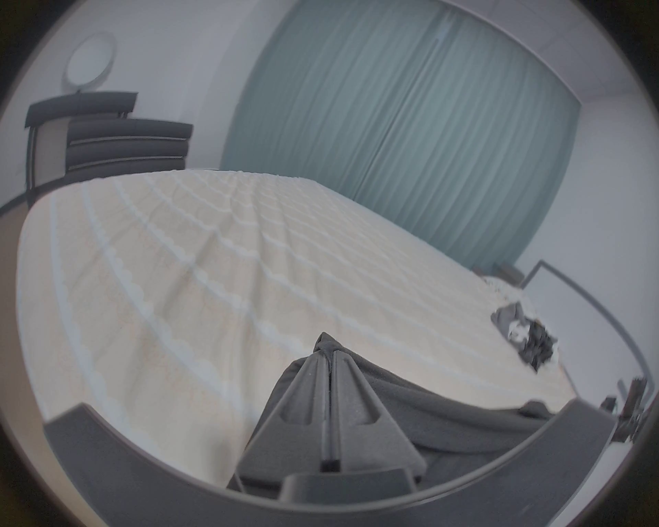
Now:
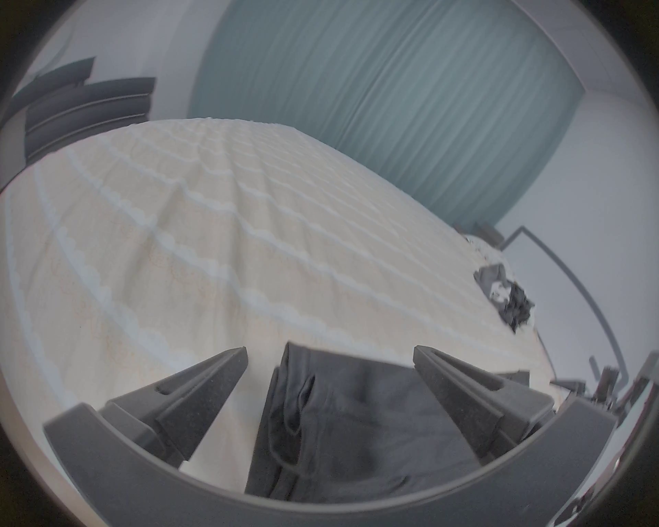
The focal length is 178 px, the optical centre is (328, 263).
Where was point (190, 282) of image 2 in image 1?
[217, 310]
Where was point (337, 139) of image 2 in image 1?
[355, 191]
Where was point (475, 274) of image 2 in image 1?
[492, 315]
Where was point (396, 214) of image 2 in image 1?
[408, 261]
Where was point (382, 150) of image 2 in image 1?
[397, 199]
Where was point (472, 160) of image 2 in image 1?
[484, 201]
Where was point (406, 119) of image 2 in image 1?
[417, 168]
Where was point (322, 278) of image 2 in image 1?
[327, 317]
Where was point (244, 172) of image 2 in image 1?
[269, 224]
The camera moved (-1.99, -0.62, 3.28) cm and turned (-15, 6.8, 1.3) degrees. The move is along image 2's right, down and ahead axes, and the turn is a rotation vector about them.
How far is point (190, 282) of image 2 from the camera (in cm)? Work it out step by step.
Same point in image 1: (217, 310)
Lens distortion: too large to triangulate
Depth ≈ 11.9 cm
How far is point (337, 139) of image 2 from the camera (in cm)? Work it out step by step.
Same point in image 1: (355, 191)
Lens distortion: too large to triangulate
Depth ≈ 127.3 cm
